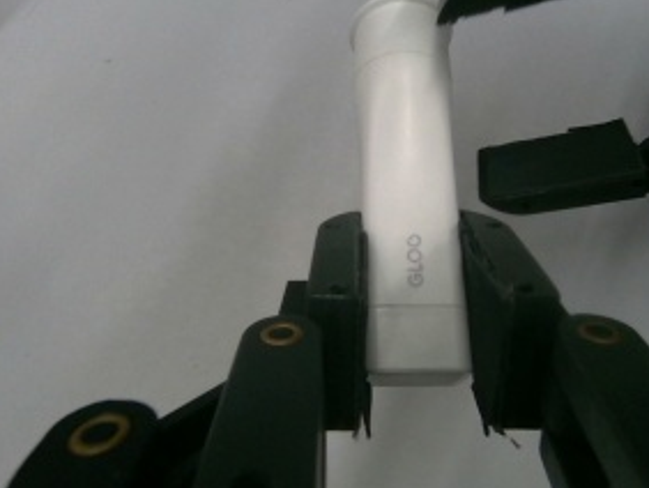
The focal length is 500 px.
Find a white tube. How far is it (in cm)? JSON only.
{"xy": [415, 328], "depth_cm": 8.1}
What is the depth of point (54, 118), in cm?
20.7
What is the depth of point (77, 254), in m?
0.189
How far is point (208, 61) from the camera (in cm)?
21.8
